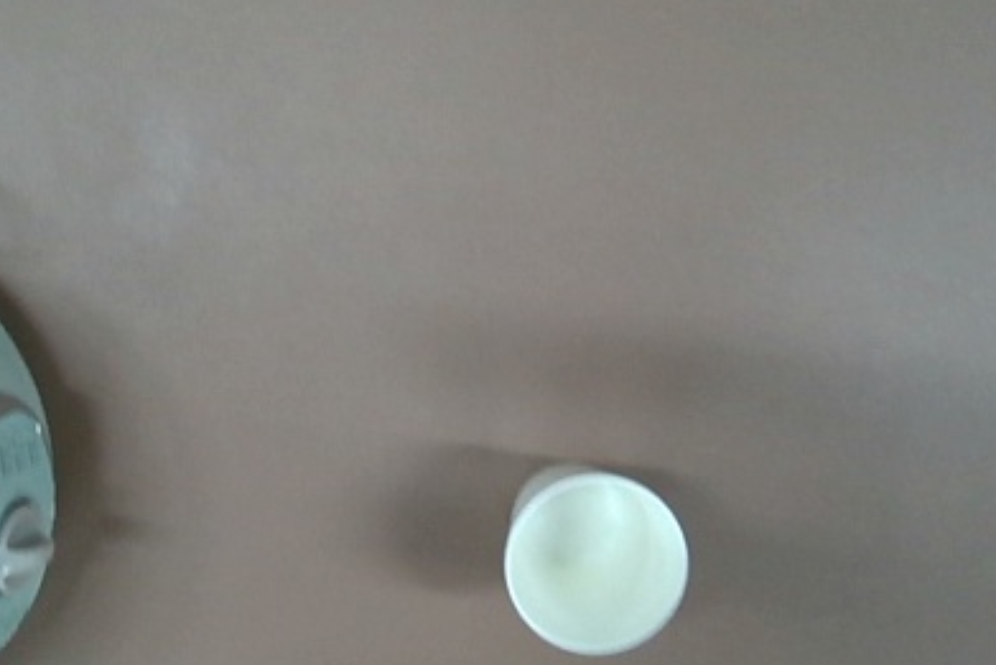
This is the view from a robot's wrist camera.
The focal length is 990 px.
Could you tell me the width of the cup? 7.8 cm
So how far away from us is the cup in this picture? 43.5 cm
